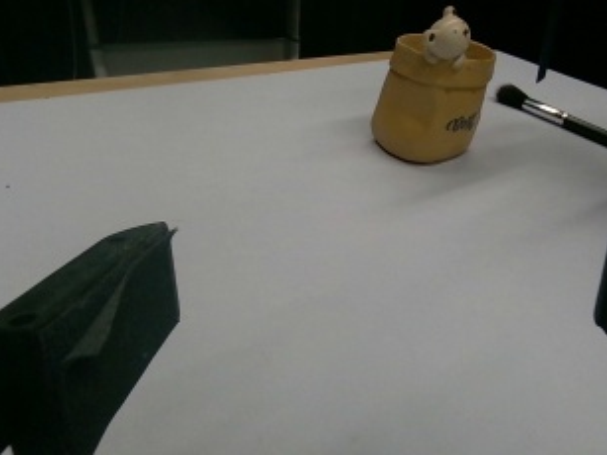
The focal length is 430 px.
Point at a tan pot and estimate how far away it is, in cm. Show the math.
Location: (426, 113)
Endpoints: (385, 83), (479, 113)
Apparent size = √((479 − 385)² + (113 − 83)²) = 99 px
Physical size ≈ 7.3 cm
Depth = focal length × physical size / apparent size = 430 × 7.3 / 99 = 31.7 cm
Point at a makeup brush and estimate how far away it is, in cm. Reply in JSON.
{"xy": [511, 95], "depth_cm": 44.2}
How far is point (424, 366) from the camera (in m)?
0.178
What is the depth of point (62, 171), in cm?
26.5
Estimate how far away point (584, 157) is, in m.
0.366
